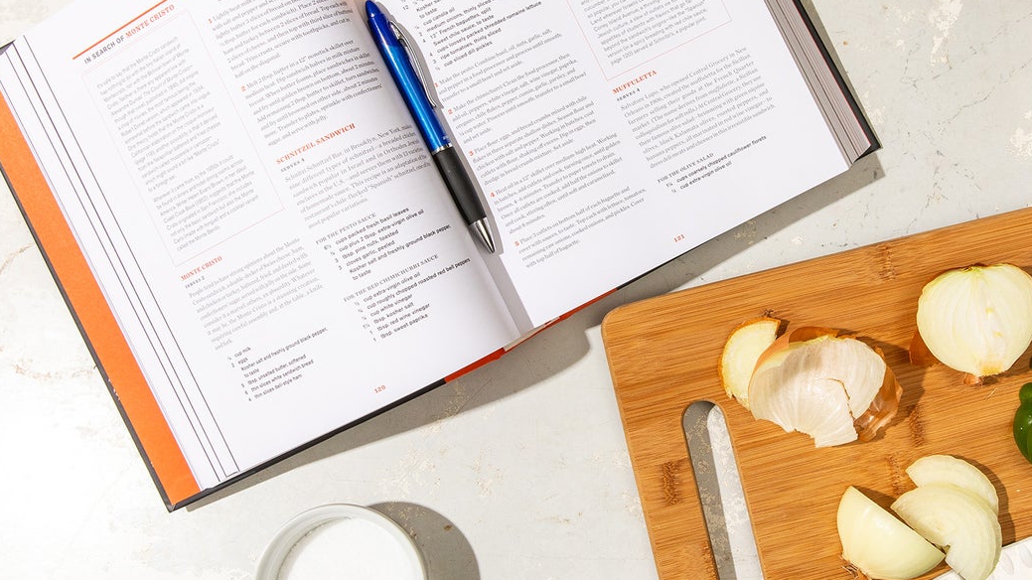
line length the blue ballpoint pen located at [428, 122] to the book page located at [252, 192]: 3.6 inches
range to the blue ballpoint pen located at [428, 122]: 22.7 inches
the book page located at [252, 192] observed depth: 21.8 inches
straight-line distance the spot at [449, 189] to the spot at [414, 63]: 2.7 inches
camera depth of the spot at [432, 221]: 22.1 inches
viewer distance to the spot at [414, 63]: 23.1 inches
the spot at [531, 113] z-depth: 23.2 inches
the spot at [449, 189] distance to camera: 22.6 inches
